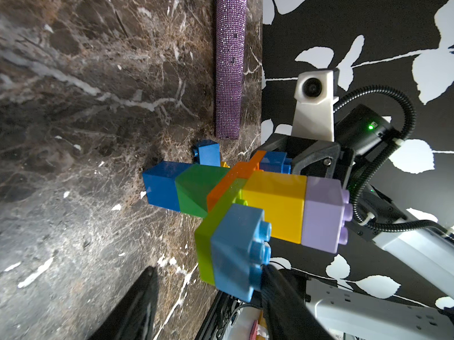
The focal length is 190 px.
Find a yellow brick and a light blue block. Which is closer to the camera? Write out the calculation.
Yellow brick: at (272, 191), depth ≈ 12.2 cm
Light blue block: at (240, 252), depth ≈ 8.6 cm
Comparison: 8.6 < 12.2
Answer: light blue block
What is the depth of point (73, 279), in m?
0.132
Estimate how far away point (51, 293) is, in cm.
12.1
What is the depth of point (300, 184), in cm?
12.6
